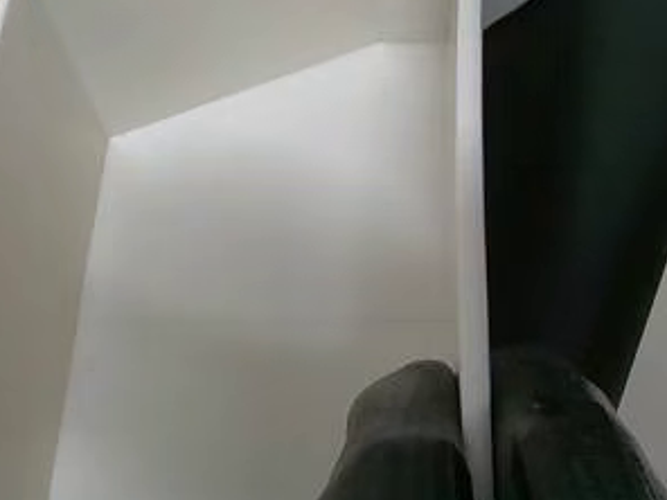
<question>Tell which is farther away: the spot at (x=179, y=483) or the spot at (x=152, y=255).</question>
<answer>spot at (x=152, y=255)</answer>
<question>I'd like the distance from the camera to the spot at (x=345, y=302). (Unit: mm) Just the number.</question>
<answer>148</answer>
<question>What distance separates the spot at (x=93, y=188) from the camera (mm)? Just the number.</question>
<answer>169</answer>
<question>Depth to the spot at (x=354, y=57), please. (Unit: mm) Just the number.</question>
<answer>176</answer>
<question>Depth of the spot at (x=625, y=197) from the viewer (mm)? Just the number.</question>
<answer>150</answer>
